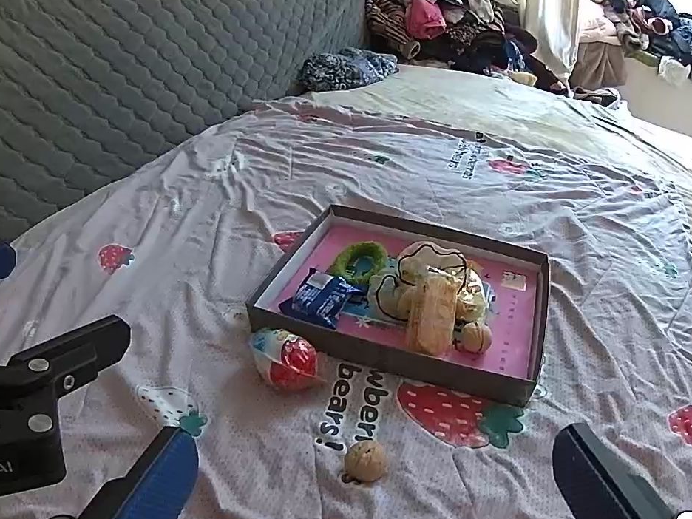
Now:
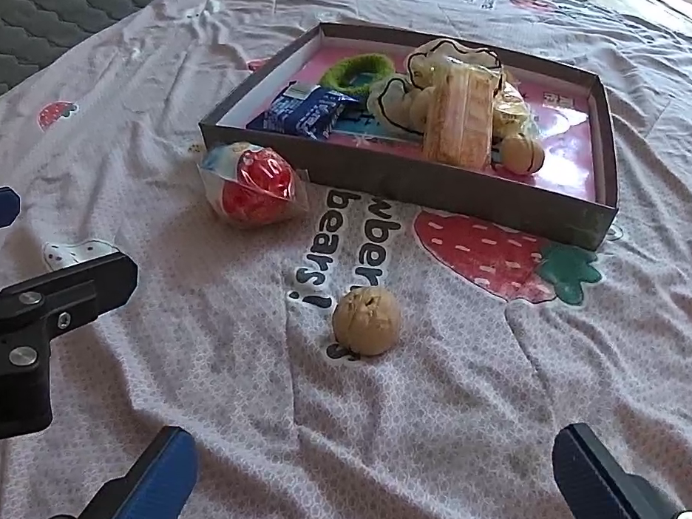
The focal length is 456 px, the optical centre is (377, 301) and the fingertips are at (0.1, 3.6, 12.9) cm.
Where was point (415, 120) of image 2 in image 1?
[401, 311]
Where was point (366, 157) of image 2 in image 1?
[365, 343]
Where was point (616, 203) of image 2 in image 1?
[539, 375]
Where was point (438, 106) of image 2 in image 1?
[416, 308]
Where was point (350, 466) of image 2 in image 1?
out of view
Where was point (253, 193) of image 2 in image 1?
[292, 371]
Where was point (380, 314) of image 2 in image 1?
[374, 459]
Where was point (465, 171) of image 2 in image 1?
[433, 359]
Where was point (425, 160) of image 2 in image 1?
[406, 349]
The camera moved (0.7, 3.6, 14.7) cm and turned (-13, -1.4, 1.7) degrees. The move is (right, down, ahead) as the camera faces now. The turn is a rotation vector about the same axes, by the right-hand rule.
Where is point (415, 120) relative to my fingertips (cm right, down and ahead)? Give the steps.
Same point in image 1: (401, 311)
Lens distortion: too large to triangulate
Depth ≈ 31.6 cm
Right of the camera ≈ 2.8 cm
Down from the camera ≈ -13.4 cm
Offset = (right, down, depth) − fingertips = (2.8, -13.4, 31.6) − (0.1, 3.6, 12.9) = (2.7, -17.0, 18.7) cm
Between the fingers? no
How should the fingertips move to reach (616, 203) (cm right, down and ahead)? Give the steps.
Same point in image 1: (539, 375)
Lens distortion: too large to triangulate
Depth ≈ 25.6 cm
Right of the camera ≈ 15.2 cm
Down from the camera ≈ -6.2 cm
Offset = (right, down, depth) − fingertips = (15.2, -6.2, 25.6) − (0.1, 3.6, 12.9) = (15.1, -9.8, 12.7) cm
Between the fingers? no
